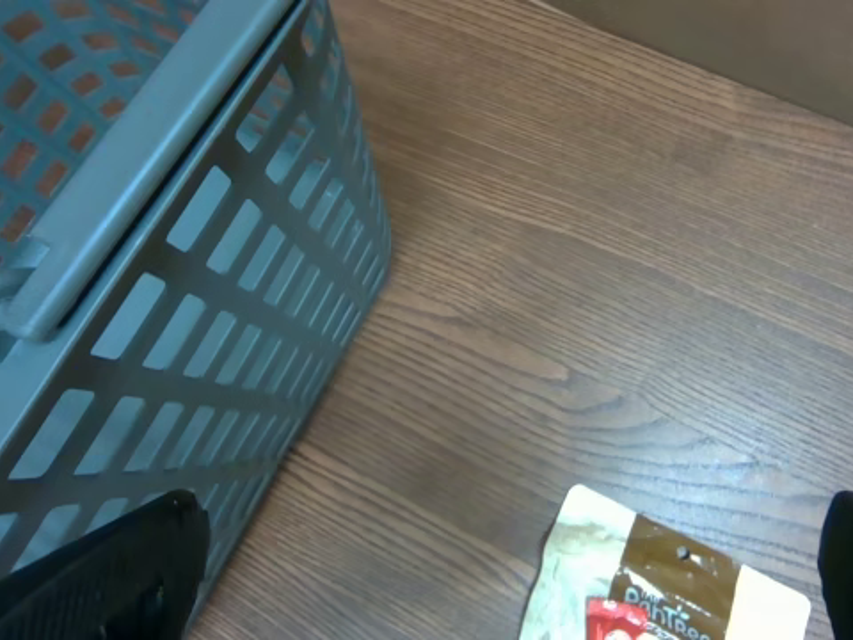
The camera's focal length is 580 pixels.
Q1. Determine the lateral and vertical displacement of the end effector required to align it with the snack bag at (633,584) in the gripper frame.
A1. right 75 mm; down 218 mm

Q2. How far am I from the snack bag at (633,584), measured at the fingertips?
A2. roughly 285 mm

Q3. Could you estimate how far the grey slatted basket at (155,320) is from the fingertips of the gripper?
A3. roughly 134 mm

